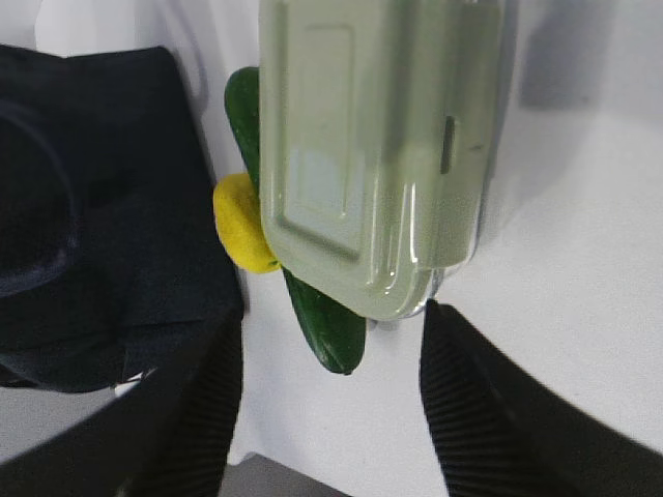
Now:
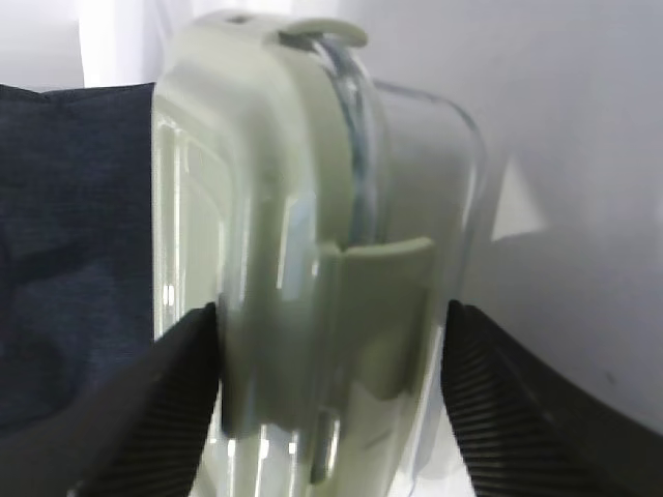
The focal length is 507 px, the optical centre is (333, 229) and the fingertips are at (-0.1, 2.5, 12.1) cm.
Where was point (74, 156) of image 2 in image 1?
[105, 101]
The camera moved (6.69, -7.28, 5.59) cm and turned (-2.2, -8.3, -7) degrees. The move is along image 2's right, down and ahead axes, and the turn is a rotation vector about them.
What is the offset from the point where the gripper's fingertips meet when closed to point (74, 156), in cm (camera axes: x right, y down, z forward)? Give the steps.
Match in image 1: (105, 101)
Lens distortion: small
Without the rotation = (105, 101) rotated by (2.2, 8.3, 7) degrees = (204, 66)
Parallax in x = 204 - 74 = 130 px
Pixels from centre = 204 - 333 = -129 px
Depth = (focal length × move right - pixels from centre × move ahead) / parallax = (507 × 6.69 - (-129) × 5.59) / 130 = (3391.83 - (-721.11)) / 130 = 4112.94 / 130 = 31.6 cm
Right of the camera ≈ -16.0 cm
Down from the camera ≈ -4.5 cm
Offset = (right, down, depth) - fingertips = (-16.0, -4.5, 31.6) - (-0.1, 2.5, 12.1) = (-15.9, -7.0, 19.5) cm
Between the fingers? no
